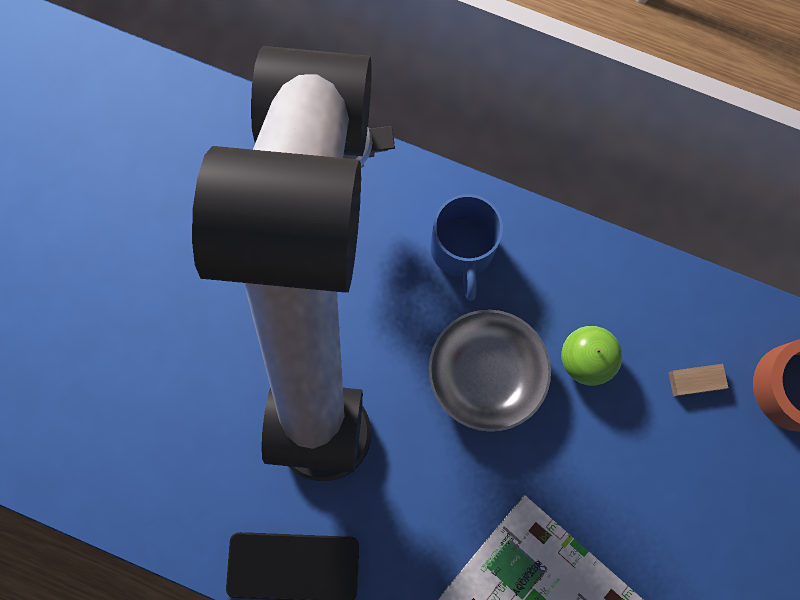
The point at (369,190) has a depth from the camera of 1016 millimeters.
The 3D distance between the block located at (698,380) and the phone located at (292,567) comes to 496 millimeters.
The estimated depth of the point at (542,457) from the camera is 953 millimeters.
